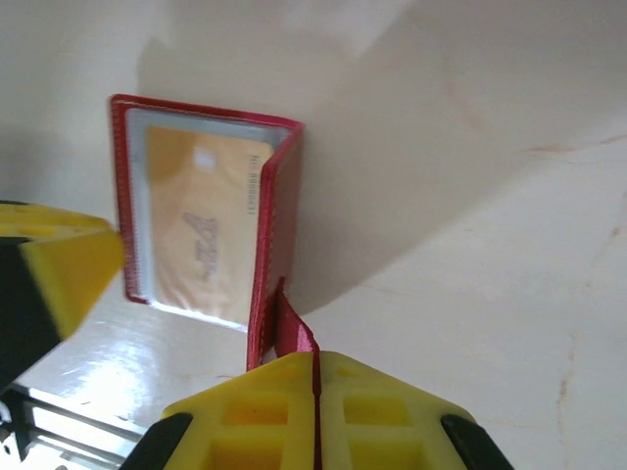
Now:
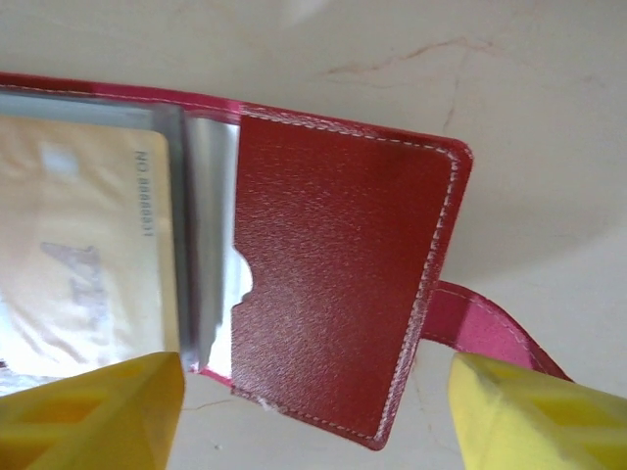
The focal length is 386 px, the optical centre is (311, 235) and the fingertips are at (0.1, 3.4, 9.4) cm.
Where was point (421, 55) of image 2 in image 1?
[613, 142]
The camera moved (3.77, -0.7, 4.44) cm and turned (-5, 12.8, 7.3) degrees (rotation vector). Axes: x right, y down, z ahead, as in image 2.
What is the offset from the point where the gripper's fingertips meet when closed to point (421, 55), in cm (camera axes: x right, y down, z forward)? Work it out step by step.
Match in image 1: (613, 142)
Lens distortion: small
With the camera's turn undone = (613, 142) rotated by (5, -12.8, -7.3) degrees = (485, 91)
Parallax in x = 485 - 421 = 64 px
Pixels from centre = 485 - 311 = 174 px
Depth = (focal length * move right - pixels from centre * move ahead) / parallax = (386 * 3.77 - 174 * 4.44) / 64 = (1455.22 - 772.56) / 64 = 682.66 / 64 = 10.7 cm
Right of the camera = (x - centre x) * depth / focal length = (421 - 311) * 10.7 / 386 = 3.0 cm
Down from the camera = (y - centre y) * depth / focal length = (55 - 235) * 10.7 / 386 = -5.0 cm
From the fingertips = (right, down, depth) - fingertips = (3.0, -5.0, 10.7) - (0.1, 3.4, 9.4) = (2.9, -8.4, 1.3) cm
If I closed now, would that point be between the fingertips? no
